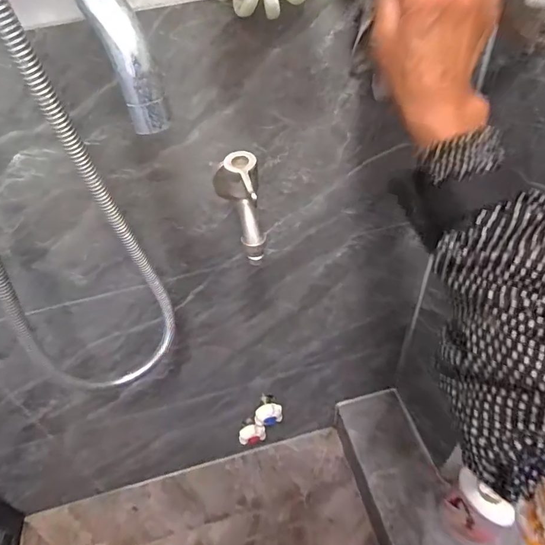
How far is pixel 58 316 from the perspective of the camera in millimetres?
494

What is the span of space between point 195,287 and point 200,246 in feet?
0.26

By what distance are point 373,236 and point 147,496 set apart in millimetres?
713

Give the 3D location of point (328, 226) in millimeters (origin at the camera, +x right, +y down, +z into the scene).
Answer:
(65, -61, 506)

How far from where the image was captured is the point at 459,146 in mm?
276

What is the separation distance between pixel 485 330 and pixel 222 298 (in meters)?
0.33

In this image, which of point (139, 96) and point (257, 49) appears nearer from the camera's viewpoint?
point (139, 96)

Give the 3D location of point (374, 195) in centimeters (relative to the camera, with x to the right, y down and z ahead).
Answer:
(11.5, -9.3, 48.2)

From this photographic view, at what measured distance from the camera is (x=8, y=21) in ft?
0.66

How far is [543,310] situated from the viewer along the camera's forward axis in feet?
0.89

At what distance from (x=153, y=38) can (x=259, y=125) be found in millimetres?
124

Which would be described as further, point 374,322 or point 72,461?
point 72,461

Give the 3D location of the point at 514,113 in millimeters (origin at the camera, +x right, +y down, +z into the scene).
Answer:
(218, -147, 378)

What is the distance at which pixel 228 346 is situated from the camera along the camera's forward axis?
2.072ft

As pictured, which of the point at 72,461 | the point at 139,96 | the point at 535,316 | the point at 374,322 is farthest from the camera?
the point at 72,461

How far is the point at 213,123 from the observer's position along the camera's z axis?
0.36 meters

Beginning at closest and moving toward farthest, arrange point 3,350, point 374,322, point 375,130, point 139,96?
point 139,96, point 375,130, point 3,350, point 374,322

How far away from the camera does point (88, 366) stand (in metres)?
0.58

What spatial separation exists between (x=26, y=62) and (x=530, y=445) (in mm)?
370

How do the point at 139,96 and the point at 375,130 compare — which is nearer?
the point at 139,96

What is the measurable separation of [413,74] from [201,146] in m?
0.20

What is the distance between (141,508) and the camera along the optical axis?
0.90m

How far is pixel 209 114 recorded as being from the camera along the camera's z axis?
13.85 inches
